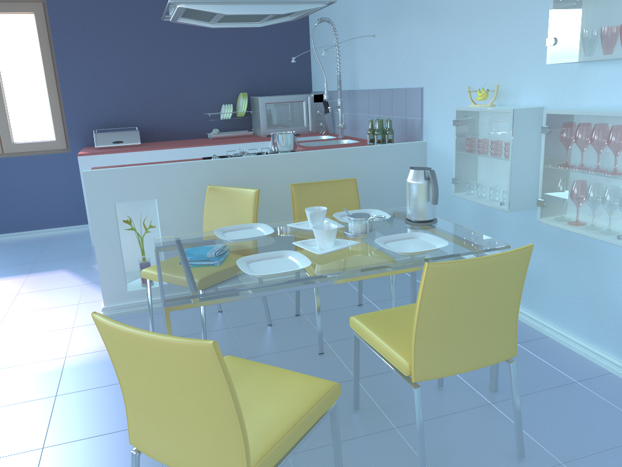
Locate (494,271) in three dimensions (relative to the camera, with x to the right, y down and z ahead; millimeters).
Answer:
(496, 103, 1455)

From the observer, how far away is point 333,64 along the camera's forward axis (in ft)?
15.1

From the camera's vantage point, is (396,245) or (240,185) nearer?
(396,245)

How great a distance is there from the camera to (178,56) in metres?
4.80

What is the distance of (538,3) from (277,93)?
124 inches

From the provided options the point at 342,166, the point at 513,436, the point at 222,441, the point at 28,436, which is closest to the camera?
the point at 222,441

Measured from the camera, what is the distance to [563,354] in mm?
2301

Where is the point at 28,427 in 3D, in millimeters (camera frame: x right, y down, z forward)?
(-1038, 712, 1977)

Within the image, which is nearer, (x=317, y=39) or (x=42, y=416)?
(x=42, y=416)

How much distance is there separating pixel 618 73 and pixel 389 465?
1588 mm

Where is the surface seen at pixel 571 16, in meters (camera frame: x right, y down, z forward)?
(0.93, -0.77, 1.92)

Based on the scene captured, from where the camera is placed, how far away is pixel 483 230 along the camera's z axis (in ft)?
9.37

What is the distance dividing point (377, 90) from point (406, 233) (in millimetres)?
2098

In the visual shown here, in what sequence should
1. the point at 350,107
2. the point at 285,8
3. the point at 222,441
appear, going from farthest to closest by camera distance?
the point at 350,107
the point at 285,8
the point at 222,441

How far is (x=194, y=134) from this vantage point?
499 cm

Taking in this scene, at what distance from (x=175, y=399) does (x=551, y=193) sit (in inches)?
65.5

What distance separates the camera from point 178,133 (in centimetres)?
495

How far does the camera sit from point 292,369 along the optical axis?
7.52 feet

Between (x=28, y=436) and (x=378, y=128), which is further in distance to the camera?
(x=378, y=128)

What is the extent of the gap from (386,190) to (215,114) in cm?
234

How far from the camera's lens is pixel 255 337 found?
8.54ft

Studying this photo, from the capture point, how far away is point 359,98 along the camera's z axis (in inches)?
163

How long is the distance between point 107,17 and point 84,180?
245cm
